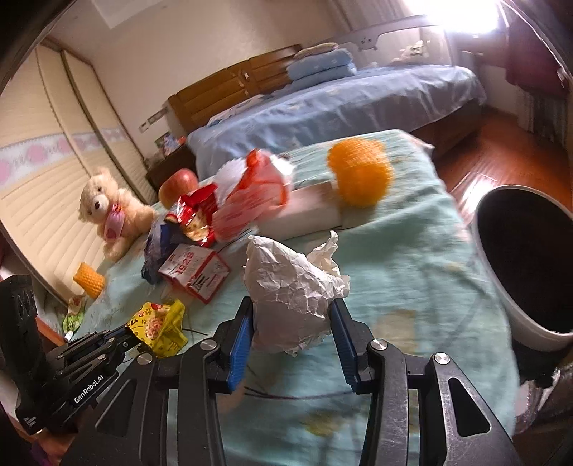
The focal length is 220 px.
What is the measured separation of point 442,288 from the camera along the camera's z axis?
11.9 centimetres

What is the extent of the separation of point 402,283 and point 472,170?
3.933 feet

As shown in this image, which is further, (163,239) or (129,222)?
(129,222)

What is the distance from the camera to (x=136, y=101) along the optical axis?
5.120 feet

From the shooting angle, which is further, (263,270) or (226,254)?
(226,254)

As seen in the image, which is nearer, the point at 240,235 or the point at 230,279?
the point at 230,279

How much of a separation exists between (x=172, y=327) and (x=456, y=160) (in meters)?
1.400

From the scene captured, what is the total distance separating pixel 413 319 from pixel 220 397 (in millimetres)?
140

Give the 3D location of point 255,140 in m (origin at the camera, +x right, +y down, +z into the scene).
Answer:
(-0.090, -0.269, 0.514)

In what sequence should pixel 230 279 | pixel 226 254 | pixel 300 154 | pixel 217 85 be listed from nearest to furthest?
1. pixel 230 279
2. pixel 226 254
3. pixel 300 154
4. pixel 217 85

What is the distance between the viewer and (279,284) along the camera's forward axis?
0.104 meters

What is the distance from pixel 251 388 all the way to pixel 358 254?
0.129m

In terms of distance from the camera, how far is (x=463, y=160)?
0.900 meters

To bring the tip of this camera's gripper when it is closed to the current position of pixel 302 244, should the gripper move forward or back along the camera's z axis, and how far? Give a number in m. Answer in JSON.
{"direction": "forward", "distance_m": 0.073}

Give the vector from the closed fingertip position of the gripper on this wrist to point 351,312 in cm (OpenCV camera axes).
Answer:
(4.0, 0.8, 1.2)

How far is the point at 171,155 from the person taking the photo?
5.845 ft

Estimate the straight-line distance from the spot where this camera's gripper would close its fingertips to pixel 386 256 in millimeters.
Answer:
84

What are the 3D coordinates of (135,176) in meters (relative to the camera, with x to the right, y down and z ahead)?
(-1.386, -0.622, 1.532)

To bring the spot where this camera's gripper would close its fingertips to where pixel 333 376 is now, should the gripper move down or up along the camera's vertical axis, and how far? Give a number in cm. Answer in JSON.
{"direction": "down", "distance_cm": 4.1}

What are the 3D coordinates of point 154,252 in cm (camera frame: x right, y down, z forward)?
(-17.9, 0.8, 25.0)

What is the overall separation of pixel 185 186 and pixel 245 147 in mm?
203

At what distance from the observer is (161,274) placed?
22.1cm

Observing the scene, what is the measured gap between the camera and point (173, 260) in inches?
8.69

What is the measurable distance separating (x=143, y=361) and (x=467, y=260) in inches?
7.67

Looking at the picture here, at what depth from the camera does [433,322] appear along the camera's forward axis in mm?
108

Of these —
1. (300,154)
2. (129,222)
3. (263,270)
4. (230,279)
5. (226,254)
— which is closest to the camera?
(263,270)

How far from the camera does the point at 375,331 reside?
12.4 cm
